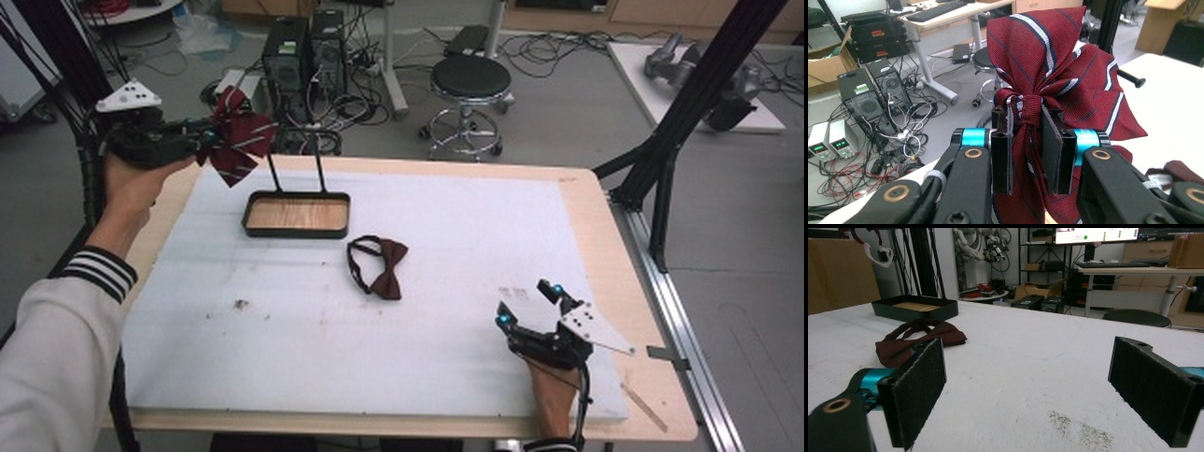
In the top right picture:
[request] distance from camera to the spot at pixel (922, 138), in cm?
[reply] ~133 centimetres
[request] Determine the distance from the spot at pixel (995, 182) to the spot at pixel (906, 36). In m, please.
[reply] ~2.65 metres
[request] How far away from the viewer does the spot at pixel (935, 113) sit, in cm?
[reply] ~153 centimetres
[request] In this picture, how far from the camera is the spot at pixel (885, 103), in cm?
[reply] ~129 centimetres
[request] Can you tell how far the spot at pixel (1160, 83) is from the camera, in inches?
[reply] ~21 inches
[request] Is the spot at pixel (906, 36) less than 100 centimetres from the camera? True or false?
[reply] false
